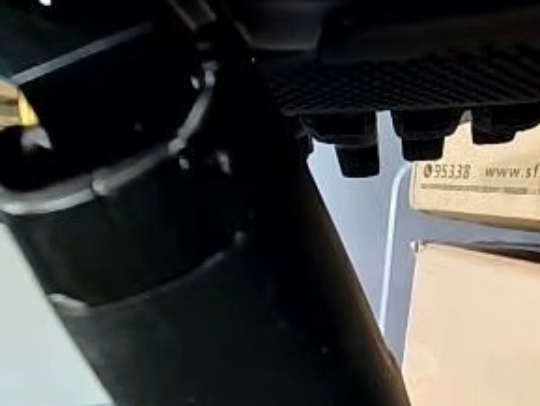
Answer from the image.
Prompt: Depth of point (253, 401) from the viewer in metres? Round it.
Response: ~0.06 m

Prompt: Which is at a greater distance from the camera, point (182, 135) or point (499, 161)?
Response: point (499, 161)

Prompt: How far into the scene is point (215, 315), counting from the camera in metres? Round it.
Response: ~0.06 m

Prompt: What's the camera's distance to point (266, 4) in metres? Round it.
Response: ~0.06 m

